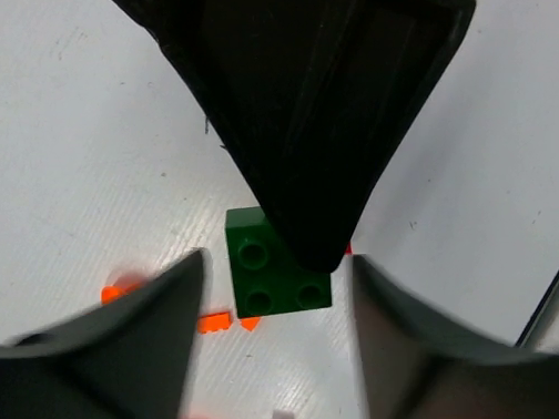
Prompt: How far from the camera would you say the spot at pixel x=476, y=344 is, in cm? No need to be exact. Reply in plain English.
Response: The camera is separated from the spot at pixel x=476, y=344 by 7 cm.

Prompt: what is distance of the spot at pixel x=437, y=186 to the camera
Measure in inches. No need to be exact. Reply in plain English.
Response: In camera coordinates, the spot at pixel x=437, y=186 has a depth of 12 in.

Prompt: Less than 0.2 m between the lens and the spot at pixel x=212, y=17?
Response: yep

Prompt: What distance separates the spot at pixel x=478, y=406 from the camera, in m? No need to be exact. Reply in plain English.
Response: From the viewpoint of this photo, the spot at pixel x=478, y=406 is 0.05 m away.

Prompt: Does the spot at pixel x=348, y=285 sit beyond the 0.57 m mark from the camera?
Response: nope

